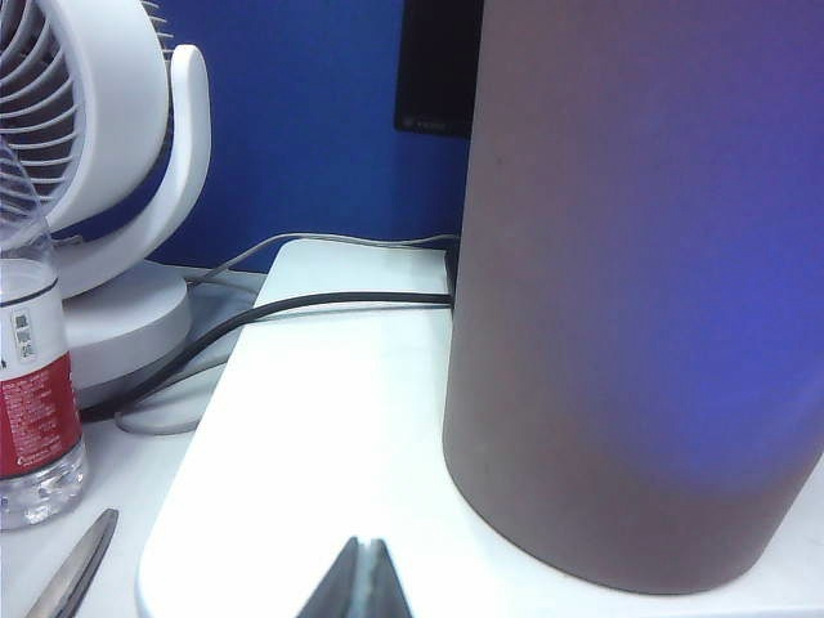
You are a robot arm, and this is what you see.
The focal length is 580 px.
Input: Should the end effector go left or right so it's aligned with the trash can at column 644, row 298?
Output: From what I can see, right.
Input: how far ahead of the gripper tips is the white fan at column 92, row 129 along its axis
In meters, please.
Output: Roughly 0.267 meters ahead of the tips.
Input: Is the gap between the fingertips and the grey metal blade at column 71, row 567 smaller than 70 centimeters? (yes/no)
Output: Yes.
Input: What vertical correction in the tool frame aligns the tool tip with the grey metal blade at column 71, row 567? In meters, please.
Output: It's 0.168 meters down in the gripper's frame.
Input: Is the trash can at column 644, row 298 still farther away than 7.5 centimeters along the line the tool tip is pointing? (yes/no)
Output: Yes.
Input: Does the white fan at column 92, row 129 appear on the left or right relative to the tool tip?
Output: My answer: left.
